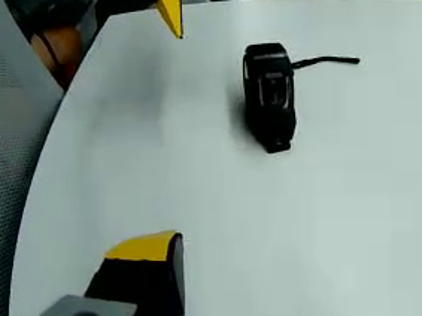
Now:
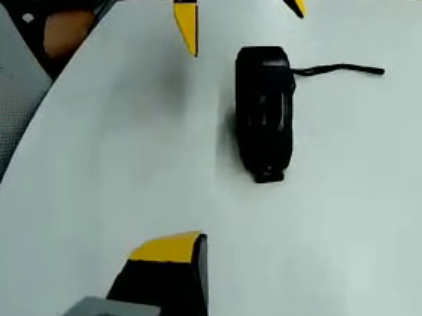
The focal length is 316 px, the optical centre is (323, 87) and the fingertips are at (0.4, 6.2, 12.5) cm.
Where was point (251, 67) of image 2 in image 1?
[255, 60]
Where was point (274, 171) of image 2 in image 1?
[283, 141]
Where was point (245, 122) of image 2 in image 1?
[257, 103]
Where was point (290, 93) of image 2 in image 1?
[291, 77]
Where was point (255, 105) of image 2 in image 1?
[268, 85]
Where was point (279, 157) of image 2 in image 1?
[286, 130]
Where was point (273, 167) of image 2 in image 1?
[282, 139]
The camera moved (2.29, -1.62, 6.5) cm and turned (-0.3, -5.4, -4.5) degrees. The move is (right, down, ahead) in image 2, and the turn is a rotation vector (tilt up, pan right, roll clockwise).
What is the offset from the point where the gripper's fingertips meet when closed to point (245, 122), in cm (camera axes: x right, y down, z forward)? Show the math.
Match in image 1: (257, 103)
Lens distortion: small
Corrected for the turn = (257, 103) rotated by (0.3, 5.4, 4.5) degrees = (287, 97)
Parallax in x = 287 − 245 = 42 px
Pixels from centre = 287 − 323 = -36 px
Depth = (focal length × move right − pixels from centre × move ahead) ÷ parallax = (316 × 2.29 − (-36) × 6.5) ÷ 42 = (723.64 − (-234)) ÷ 42 = 957.64 ÷ 42 = 22.8 cm
Right of the camera ≈ -5.8 cm
Down from the camera ≈ 2.7 cm
Offset = (right, down, depth) − fingertips = (-5.8, 2.7, 22.8) − (0.4, 6.2, 12.5) = (-6.2, -3.5, 10.3) cm
Between the fingers? no
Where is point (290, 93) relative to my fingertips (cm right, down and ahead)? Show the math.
Match in image 1: (291, 77)
Lens distortion: small
Corrected for the turn = (291, 77) rotated by (0.3, 5.4, 4.5) degrees = (322, 74)
Parallax in x = 322 − 290 = 32 px
Pixels from centre = 322 − 323 = -1 px
Depth = (focal length × move right − pixels from centre × move ahead) ÷ parallax = (316 × 2.29 − (-1) × 6.5) ÷ 32 = (723.64 − (-6.5)) ÷ 32 = 730.14 ÷ 32 = 22.8 cm
Right of the camera = (x − centre x) × depth ÷ focal length = (290 − 323) × 22.8 ÷ 316 = -2.4 cm
Down from the camera = (y − centre y) × depth ÷ focal length = (93 − 87) × 22.8 ÷ 316 = 0.4 cm
Offset = (right, down, depth) − fingertips = (-2.4, 0.4, 22.8) − (0.4, 6.2, 12.5) = (-2.8, -5.8, 10.3) cm
Between the fingers? no
